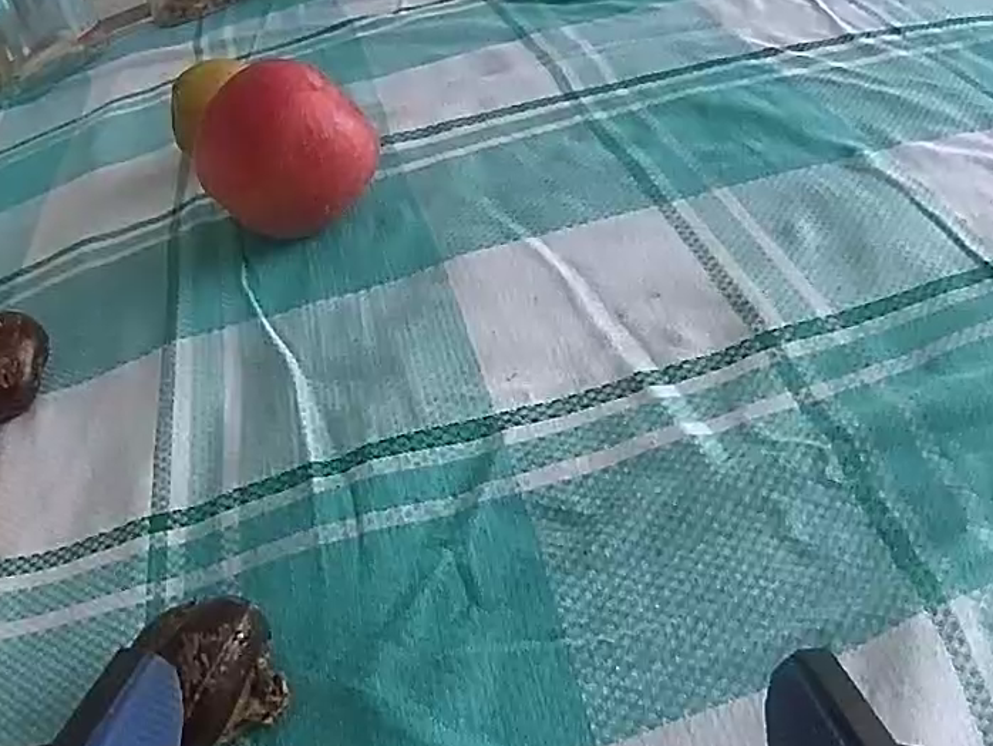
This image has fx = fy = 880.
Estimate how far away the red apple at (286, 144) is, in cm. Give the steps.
Actual span ≈ 5.8 cm
Edges: (224, 207), (341, 90)
Apparent span = √((341 - 224)² + (207 - 90)²) = 165 px
Depth = focal length × actual span / apparent span = 880 × 5.8 / 165 = 30.9 cm
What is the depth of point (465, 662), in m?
0.185
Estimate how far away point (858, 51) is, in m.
0.351
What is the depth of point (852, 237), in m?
0.262
